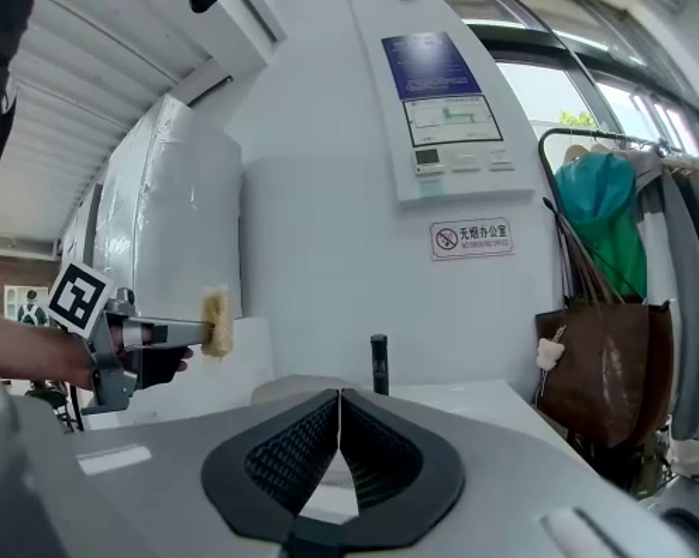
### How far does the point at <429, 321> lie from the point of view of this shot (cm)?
58.9 centimetres.

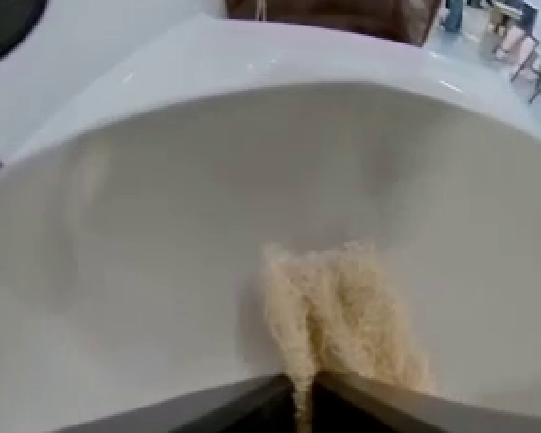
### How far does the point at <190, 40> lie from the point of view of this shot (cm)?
29.5 centimetres.

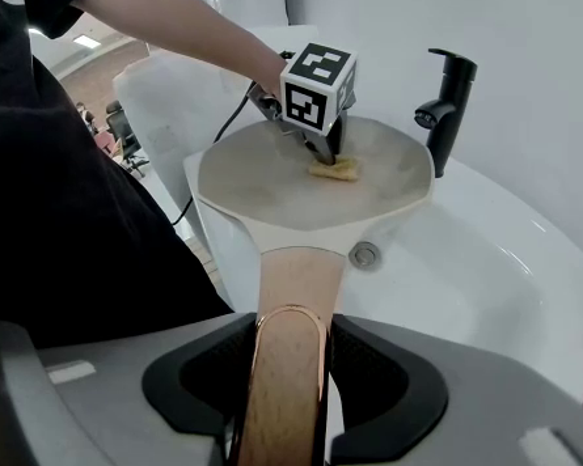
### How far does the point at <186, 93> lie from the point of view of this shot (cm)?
34.6 centimetres.

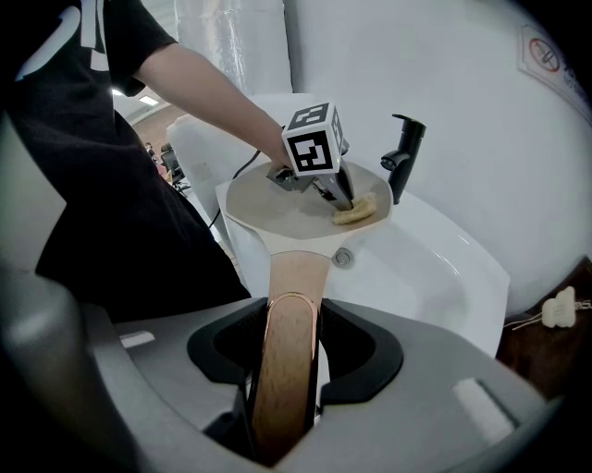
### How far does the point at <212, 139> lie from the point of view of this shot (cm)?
33.7 centimetres.

